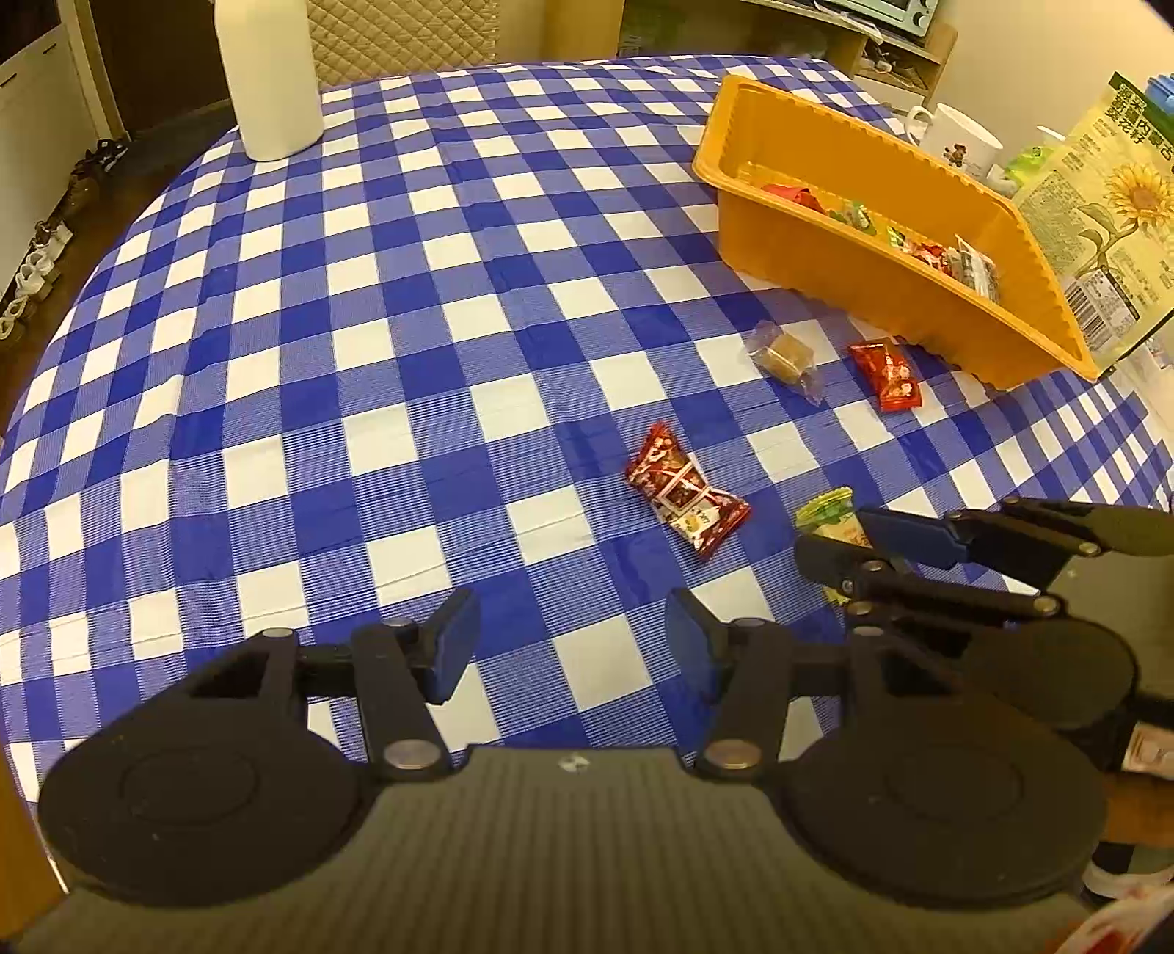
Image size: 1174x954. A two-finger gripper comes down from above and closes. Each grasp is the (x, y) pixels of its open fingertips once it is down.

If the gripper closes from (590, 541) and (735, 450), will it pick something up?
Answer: Yes

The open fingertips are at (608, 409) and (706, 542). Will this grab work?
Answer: No

